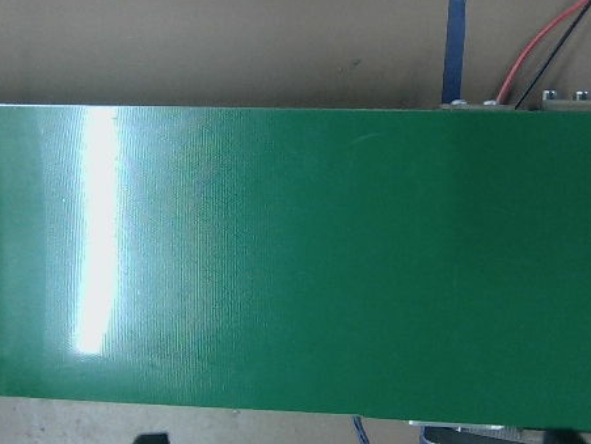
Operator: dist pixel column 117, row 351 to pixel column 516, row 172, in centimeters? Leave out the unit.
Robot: 21.3
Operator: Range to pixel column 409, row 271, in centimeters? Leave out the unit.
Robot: 28.9
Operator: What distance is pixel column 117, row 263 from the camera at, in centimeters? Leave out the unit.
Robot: 30.6
